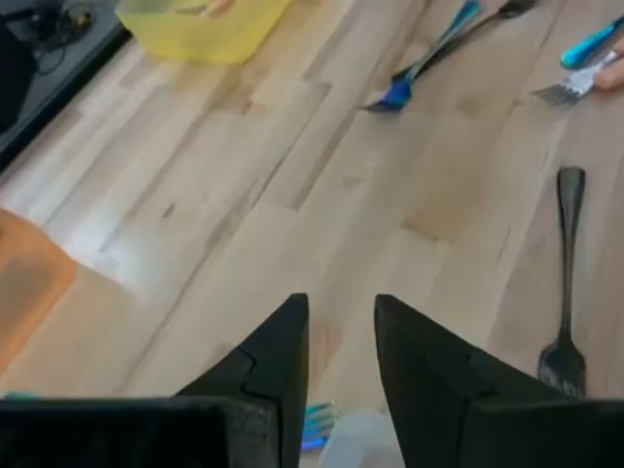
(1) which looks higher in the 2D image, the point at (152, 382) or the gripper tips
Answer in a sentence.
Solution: In the 2D image, the gripper tips appear higher than the point at (152, 382).
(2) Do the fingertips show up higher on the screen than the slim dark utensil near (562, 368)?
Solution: Yes.
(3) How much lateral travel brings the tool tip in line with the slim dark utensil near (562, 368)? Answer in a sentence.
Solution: The off-center distance of the slim dark utensil near (562, 368) from the gripper centerline is 0.147 m right.
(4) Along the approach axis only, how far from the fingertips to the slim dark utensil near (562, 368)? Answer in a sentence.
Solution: Along where the gripper points, the separation between its tips and the slim dark utensil near (562, 368) is 0.117 m.
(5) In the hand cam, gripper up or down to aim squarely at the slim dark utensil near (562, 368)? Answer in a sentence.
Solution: As shown by the wrist cam, the gripper reaches the slim dark utensil near (562, 368) in aim by moving down.
